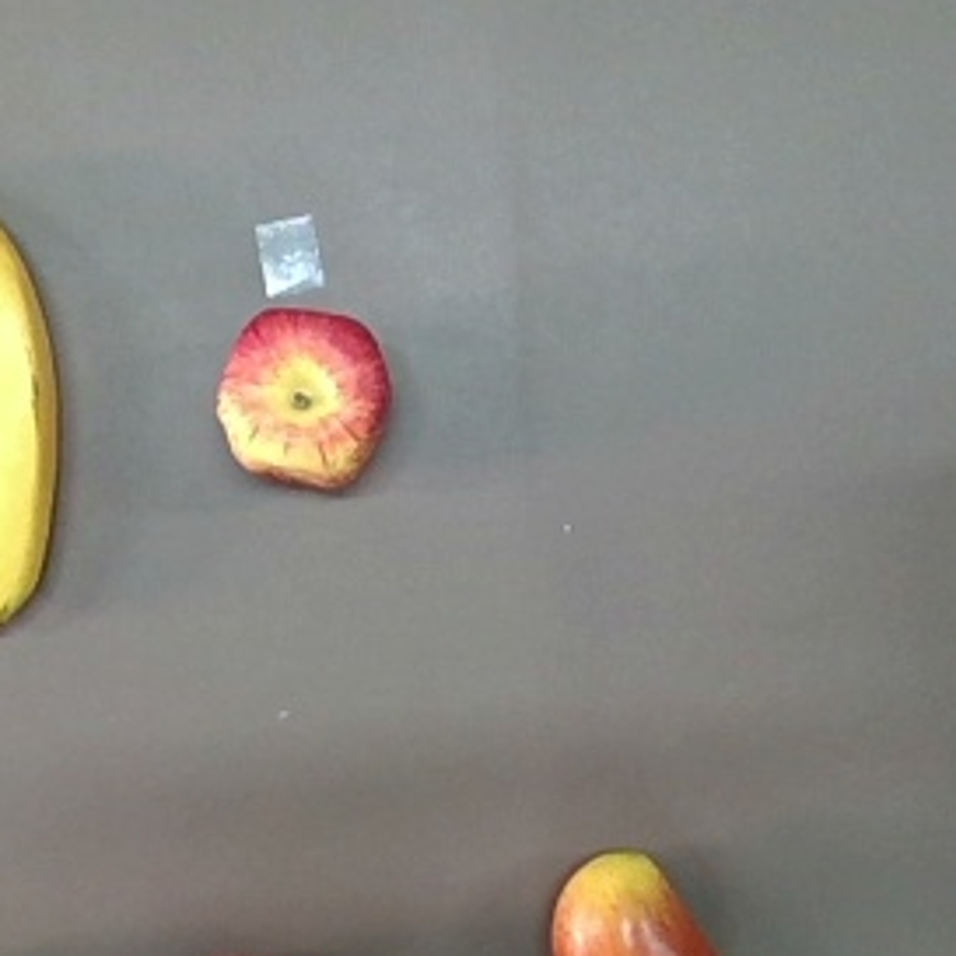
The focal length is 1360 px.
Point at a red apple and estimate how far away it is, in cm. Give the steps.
Pixel: (309, 383)
Endpoints: (283, 482), (326, 312)
Size in pixels = √((326 - 283)² + (482 - 312)²) = 175 px
Actual size ≈ 6.7 cm
Depth = focal length × actual size / size in pixels = 1360 × 6.7 / 175 = 52.1 cm
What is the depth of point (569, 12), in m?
0.537
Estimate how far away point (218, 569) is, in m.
0.581
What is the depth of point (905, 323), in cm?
55.0
